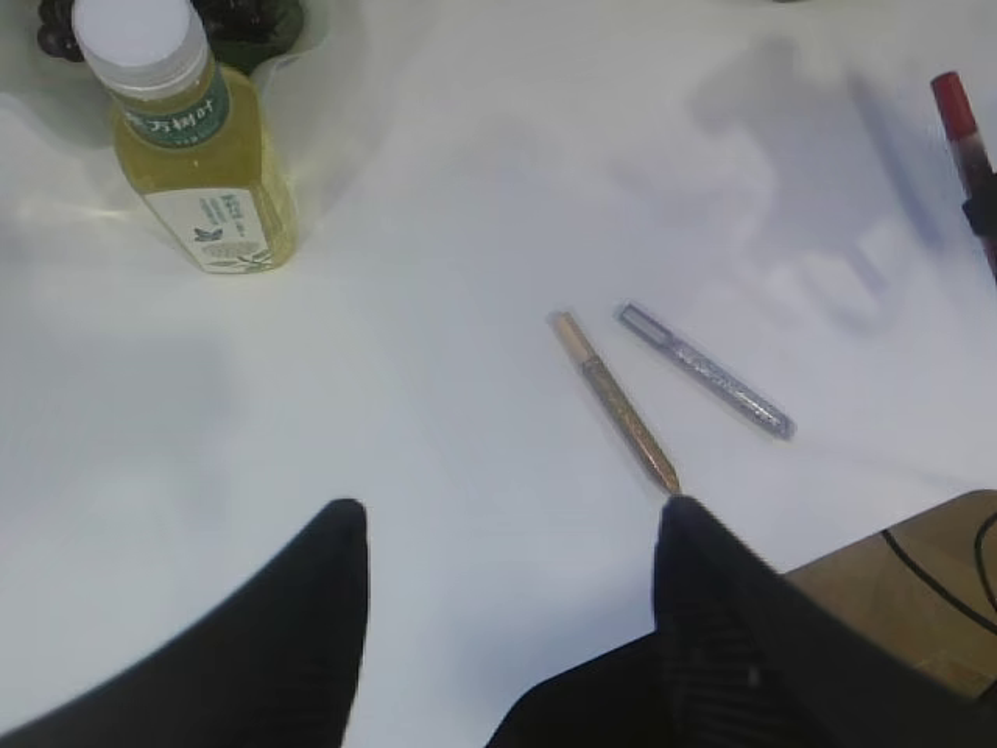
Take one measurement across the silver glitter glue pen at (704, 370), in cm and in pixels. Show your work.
Actual size ≈ 12.9 cm
Edges: (621, 309), (792, 434)
Size in pixels = √((792 − 621)² + (434 − 309)²) = 212 px
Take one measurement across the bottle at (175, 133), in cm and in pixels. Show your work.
Actual size ≈ 6.1 cm
Edges: (116, 154), (259, 105)
Size in pixels = √((259 − 116)² + (154 − 105)²) = 151 px
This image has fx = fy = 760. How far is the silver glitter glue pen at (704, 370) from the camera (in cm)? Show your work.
Distance = focal length × actual size ÷ size in pixels = 760 × 12.9 ÷ 212 = 46.2 cm
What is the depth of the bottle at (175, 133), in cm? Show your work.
Distance = focal length × actual size ÷ size in pixels = 760 × 6.1 ÷ 151 = 30.7 cm
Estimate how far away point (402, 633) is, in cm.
42.4
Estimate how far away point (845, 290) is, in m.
0.50
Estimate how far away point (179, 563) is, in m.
0.41
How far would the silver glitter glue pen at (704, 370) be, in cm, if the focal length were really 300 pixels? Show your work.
Distance = focal length × actual size ÷ size in pixels = 300 × 12.9 ÷ 212 = 18.3 cm
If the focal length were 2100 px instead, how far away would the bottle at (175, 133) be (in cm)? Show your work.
Distance = focal length × actual size ÷ size in pixels = 2100 × 6.1 ÷ 151 = 84.8 cm
